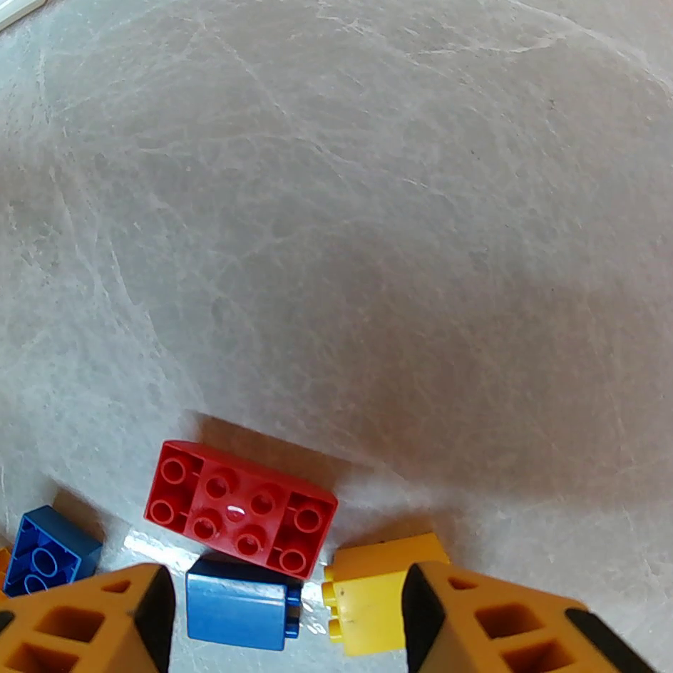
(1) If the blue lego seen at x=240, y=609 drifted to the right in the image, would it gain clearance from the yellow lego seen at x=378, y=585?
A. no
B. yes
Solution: A
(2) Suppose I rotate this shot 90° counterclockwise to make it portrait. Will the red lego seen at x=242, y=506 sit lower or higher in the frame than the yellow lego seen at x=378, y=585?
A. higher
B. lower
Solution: B
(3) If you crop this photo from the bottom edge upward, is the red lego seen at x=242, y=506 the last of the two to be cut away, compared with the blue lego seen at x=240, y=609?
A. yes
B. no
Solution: A
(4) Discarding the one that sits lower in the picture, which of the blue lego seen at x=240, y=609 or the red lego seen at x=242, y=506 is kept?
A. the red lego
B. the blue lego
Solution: A
